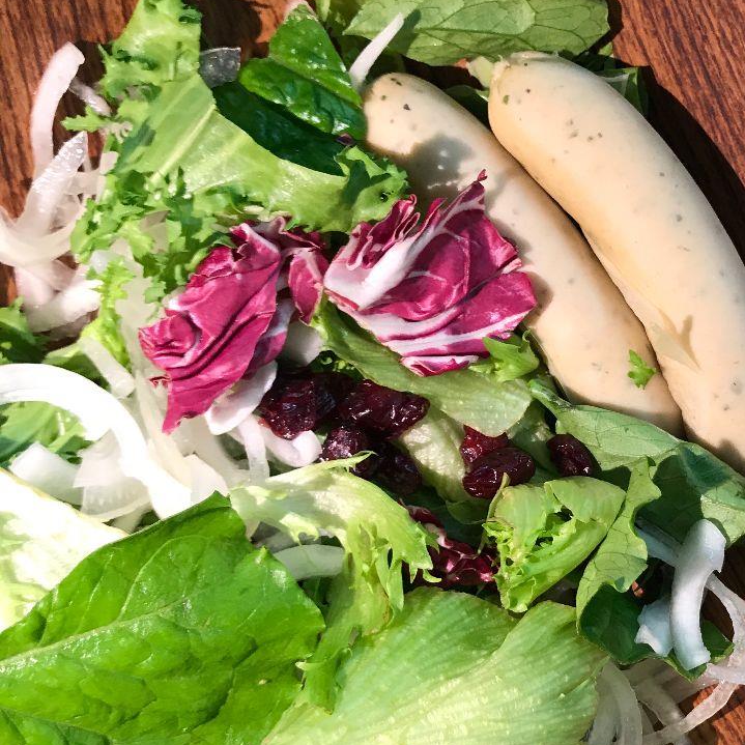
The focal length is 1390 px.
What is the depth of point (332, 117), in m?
0.292
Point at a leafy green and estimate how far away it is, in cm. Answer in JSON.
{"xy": [430, 723], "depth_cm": 28.2}
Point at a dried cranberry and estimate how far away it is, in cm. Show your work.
Pixel: (303, 401)
Opposite edges: (262, 420), (350, 378)
Apparent span = √((350 - 262)² + (420 - 378)²) = 98 px
Real span ≈ 2.1 cm
Depth = focal length × real span / apparent span = 1390 × 2.1 / 98 = 29.8 cm
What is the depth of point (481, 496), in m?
0.296
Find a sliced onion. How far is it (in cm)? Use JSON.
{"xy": [624, 736], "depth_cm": 30.2}
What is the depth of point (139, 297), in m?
0.300
